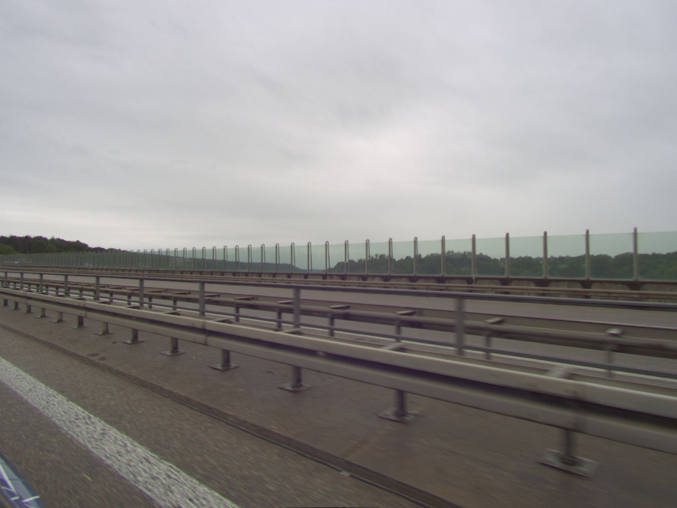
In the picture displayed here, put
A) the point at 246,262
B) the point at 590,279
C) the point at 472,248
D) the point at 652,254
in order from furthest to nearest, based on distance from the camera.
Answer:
1. the point at 246,262
2. the point at 472,248
3. the point at 590,279
4. the point at 652,254

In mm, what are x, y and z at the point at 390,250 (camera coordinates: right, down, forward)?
(3628, -235, 29527)

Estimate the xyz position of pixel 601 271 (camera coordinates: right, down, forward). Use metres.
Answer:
(13.12, 0.86, 21.34)

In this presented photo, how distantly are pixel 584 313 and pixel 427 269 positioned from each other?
11.4 metres

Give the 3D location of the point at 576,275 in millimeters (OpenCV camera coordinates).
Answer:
(12282, 1087, 22054)

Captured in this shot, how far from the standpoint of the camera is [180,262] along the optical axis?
48.1m

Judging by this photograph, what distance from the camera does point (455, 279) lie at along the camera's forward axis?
85.7 ft

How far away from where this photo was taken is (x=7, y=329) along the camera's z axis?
9.18 meters

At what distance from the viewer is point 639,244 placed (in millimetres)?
20363

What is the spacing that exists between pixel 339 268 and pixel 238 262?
44.8 ft

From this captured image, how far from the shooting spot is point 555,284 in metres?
22.5

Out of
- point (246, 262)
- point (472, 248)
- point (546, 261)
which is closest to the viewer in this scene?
point (546, 261)

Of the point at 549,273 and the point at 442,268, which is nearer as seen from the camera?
the point at 549,273

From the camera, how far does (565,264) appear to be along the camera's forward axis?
73.3 ft

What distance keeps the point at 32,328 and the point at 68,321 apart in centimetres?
99

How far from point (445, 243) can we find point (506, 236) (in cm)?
382

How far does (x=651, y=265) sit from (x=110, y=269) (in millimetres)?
63793

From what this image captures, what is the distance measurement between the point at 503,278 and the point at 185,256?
35715 millimetres

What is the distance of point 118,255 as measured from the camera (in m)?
59.3

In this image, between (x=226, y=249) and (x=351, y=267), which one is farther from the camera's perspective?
(x=226, y=249)

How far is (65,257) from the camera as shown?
247 feet

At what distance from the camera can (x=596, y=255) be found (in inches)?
846

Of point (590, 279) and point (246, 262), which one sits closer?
point (590, 279)
